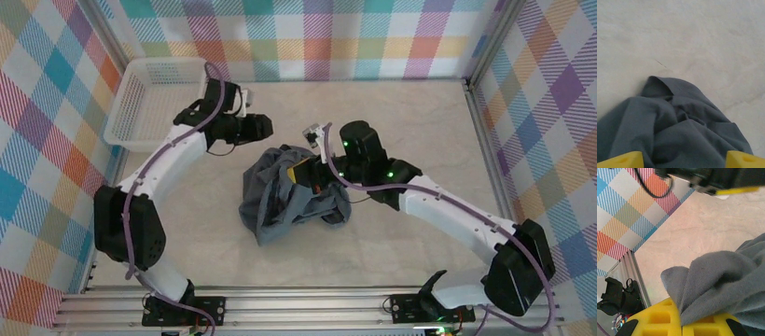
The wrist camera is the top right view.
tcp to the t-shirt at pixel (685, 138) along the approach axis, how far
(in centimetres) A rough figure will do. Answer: 10 cm
